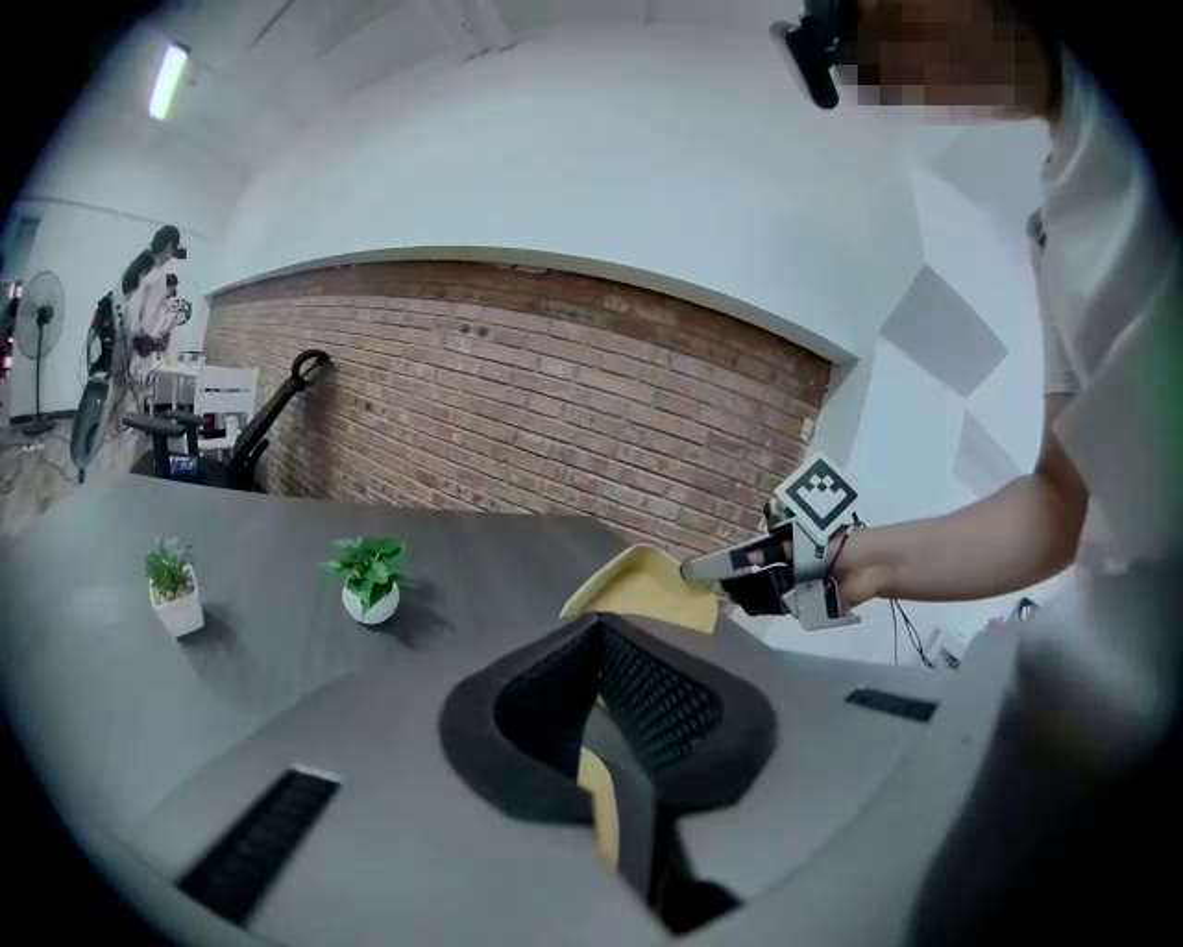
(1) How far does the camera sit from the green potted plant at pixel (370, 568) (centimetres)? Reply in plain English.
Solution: The distance from the camera to the green potted plant at pixel (370, 568) comes out to 23 centimeters.
